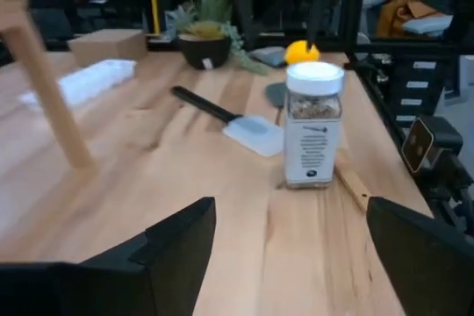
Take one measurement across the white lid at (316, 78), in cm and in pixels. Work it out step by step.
Real size ≈ 4.1 cm
Edge pixels: (286, 78), (342, 78)
Apparent size = 342 − 286 = 56 px
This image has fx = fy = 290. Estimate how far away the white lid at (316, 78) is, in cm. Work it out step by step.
Distance from the camera = focal length × real size ÷ apparent size = 290 × 4.1 ÷ 56 = 21.2 cm
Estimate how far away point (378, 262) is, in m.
0.203
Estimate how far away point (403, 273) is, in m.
0.082
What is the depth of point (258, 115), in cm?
39.0
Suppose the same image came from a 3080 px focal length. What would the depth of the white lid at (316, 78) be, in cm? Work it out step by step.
Distance from the camera = focal length × real size ÷ apparent size = 3080 × 4.1 ÷ 56 = 225.5 cm
